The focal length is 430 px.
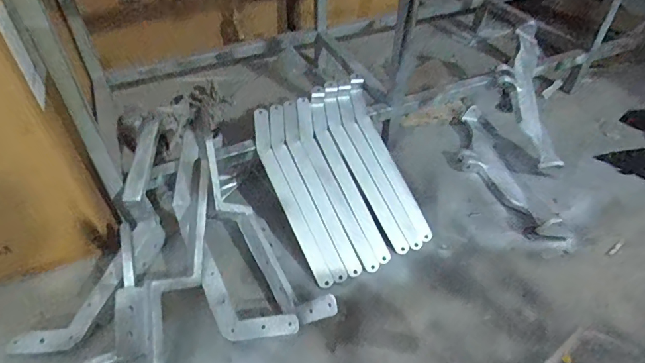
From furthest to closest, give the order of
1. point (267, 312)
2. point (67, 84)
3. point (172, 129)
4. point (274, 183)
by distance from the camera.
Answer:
point (172, 129) > point (274, 183) > point (267, 312) > point (67, 84)

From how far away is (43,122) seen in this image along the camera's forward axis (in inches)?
25.46

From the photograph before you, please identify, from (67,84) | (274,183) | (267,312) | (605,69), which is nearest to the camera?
(67,84)

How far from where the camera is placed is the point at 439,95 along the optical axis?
3.610 ft

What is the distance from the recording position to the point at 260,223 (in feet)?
2.889

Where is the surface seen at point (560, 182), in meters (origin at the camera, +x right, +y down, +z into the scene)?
(0.541, 0.002, 0.978)

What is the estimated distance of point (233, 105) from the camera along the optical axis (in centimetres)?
125.3

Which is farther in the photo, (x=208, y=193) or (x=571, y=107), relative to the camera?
(x=571, y=107)

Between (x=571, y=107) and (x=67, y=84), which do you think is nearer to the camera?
(x=67, y=84)

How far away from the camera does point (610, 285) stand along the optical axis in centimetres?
80.8

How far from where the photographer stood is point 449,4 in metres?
1.727

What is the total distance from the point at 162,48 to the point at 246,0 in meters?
0.290

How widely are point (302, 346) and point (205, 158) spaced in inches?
15.36

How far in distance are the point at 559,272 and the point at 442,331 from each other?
26.5 centimetres

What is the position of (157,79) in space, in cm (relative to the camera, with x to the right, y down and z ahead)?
(-47.3, -29.2, 123.9)

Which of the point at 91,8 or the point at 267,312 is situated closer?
the point at 267,312

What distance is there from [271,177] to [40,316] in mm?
474

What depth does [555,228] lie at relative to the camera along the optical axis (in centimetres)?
85.0

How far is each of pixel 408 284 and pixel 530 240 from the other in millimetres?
265

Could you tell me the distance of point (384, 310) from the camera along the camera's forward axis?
77.5 cm

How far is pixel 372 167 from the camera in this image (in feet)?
3.047

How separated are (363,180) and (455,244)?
9.05 inches

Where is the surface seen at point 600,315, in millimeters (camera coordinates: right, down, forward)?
(498, 240, 770)
